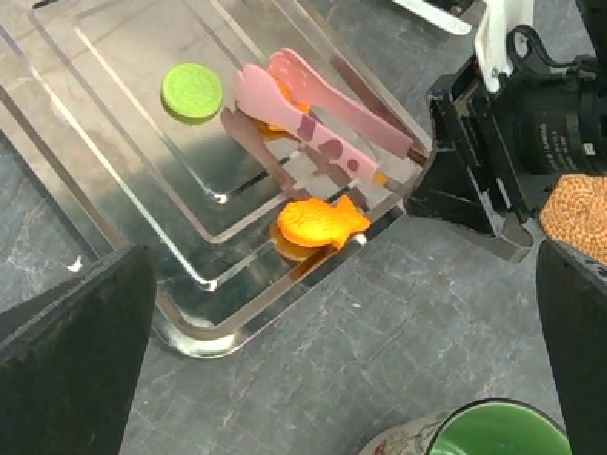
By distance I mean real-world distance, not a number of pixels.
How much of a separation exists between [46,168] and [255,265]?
14.7 centimetres

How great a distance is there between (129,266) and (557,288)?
0.280ft

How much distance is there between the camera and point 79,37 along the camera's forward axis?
0.48m

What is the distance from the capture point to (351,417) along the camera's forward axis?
43.2 cm

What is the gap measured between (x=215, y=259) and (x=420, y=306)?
14.9 centimetres

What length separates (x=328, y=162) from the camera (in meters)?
0.50

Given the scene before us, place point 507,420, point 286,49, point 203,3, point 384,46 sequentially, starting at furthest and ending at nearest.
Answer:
point 384,46 → point 203,3 → point 286,49 → point 507,420

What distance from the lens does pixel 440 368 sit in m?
0.46

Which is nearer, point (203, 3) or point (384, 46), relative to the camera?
point (203, 3)

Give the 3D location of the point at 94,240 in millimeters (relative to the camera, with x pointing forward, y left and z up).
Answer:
(424, 129, -7)

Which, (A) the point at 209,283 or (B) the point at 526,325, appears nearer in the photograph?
(A) the point at 209,283

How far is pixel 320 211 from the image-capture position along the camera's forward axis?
45.9 centimetres

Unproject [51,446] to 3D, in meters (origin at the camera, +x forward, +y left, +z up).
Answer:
(0.103, 0.037, -0.032)

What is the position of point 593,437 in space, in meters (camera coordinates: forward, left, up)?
(0.114, -0.050, -0.036)

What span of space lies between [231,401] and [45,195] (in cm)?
17.4

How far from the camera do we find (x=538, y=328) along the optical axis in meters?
0.50

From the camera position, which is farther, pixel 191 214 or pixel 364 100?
pixel 364 100

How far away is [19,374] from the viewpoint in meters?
0.09

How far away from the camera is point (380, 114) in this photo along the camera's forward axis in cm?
53.0

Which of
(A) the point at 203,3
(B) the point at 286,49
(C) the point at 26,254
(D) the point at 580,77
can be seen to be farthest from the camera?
(A) the point at 203,3

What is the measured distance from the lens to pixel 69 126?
1.479 feet

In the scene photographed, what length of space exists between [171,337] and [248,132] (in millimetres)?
160

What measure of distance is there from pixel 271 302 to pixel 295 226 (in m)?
0.05
